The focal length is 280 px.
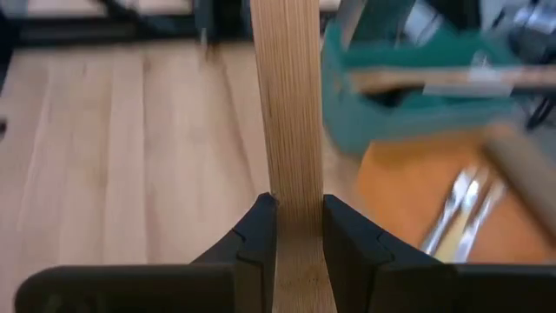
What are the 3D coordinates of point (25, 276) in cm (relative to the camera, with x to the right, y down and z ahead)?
(-26.4, 12.5, 29.5)

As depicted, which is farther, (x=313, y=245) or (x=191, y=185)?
(x=191, y=185)

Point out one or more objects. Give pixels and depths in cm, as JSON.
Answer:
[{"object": "wooden spatula", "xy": [291, 138], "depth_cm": 9.5}]

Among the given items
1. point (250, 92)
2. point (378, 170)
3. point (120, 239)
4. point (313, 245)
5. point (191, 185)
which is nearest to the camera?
point (313, 245)

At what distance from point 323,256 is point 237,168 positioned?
0.977 feet

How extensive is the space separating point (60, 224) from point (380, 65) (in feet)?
1.73

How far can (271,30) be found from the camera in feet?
0.28

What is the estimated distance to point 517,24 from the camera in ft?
7.26

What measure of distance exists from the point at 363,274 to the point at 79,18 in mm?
632

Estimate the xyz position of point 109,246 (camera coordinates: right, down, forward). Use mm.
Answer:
(-190, 101, 320)

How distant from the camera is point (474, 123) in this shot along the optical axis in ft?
1.27

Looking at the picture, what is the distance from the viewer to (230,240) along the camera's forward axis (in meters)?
0.07

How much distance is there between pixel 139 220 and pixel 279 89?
0.32m

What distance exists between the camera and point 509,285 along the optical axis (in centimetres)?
3.6

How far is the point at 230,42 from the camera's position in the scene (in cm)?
53.7

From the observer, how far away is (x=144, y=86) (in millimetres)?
454

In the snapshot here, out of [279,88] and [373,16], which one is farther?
[373,16]

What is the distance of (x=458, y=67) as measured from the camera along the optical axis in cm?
48.4
